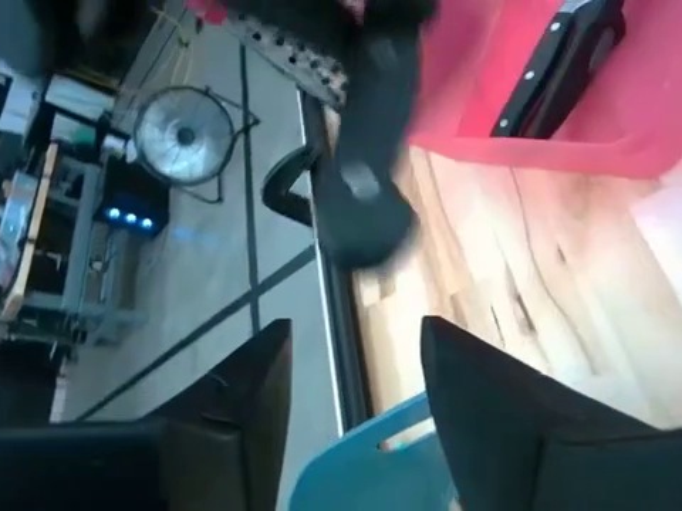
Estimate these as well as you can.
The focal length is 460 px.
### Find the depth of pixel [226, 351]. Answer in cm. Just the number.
231.5

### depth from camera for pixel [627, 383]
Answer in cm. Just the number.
25.4

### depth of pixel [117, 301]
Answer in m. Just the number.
3.467

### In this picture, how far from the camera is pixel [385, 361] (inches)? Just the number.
15.2

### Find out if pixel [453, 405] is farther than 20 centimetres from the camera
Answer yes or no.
no

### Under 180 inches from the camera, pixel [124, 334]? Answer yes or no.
yes

